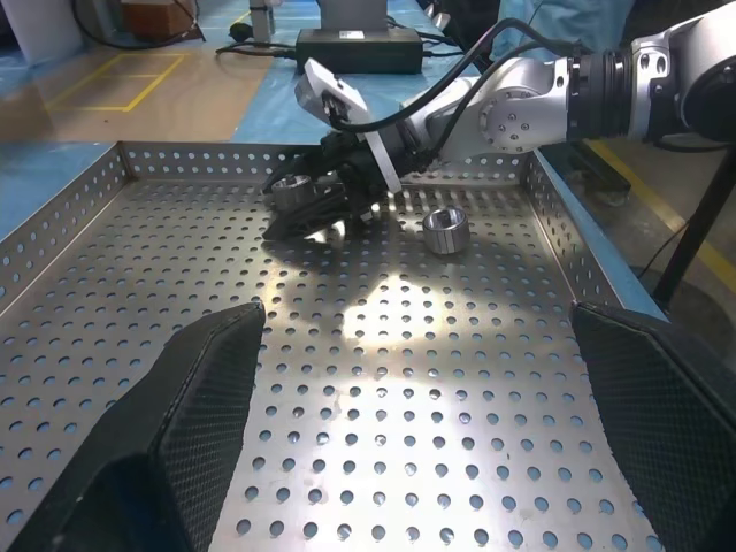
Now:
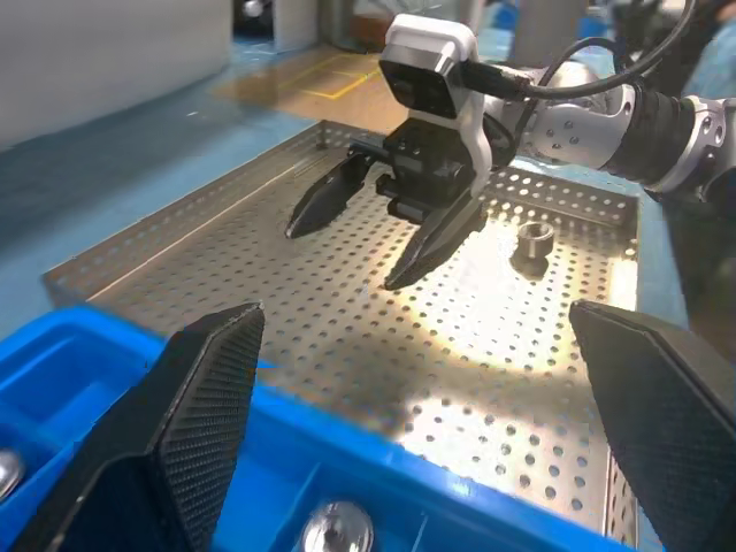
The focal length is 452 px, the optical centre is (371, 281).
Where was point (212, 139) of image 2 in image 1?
out of view
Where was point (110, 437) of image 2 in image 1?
on the gripper
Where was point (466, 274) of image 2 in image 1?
[386, 298]
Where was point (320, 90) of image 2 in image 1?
[107, 103]
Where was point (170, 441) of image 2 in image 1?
on the gripper
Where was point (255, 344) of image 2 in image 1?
on the gripper
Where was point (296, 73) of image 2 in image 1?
[66, 87]
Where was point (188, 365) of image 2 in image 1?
on the gripper
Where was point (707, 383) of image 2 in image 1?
on the gripper
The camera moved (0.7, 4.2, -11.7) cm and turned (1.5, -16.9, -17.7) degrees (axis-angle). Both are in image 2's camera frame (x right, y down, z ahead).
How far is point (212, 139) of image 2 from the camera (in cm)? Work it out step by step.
In image 1: out of view, so can't triangulate
Estimated depth ≈ 60.4 cm
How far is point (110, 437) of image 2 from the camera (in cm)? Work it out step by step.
In image 1: it moves with the camera, so can't triangulate
Estimated depth ≈ 6.0 cm
